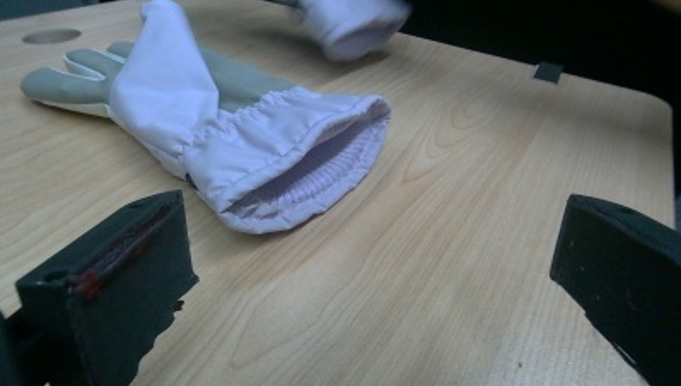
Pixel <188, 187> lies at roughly 19.5cm from the camera.
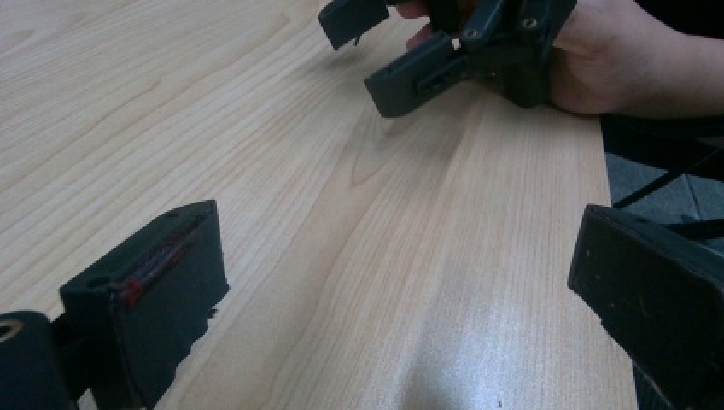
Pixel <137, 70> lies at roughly 21.5cm from the camera.
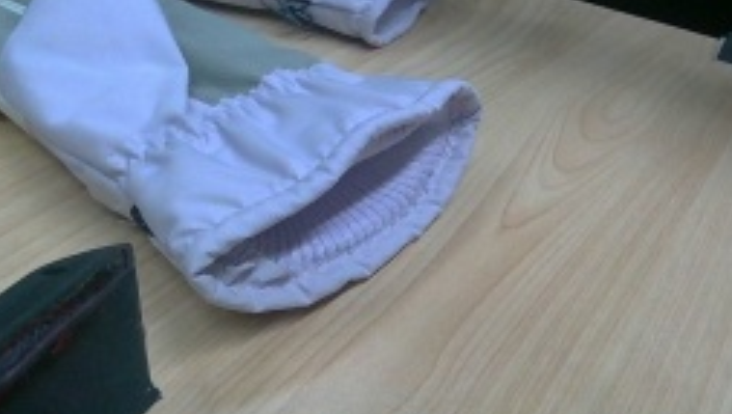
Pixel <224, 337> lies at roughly 16.4cm from the camera.
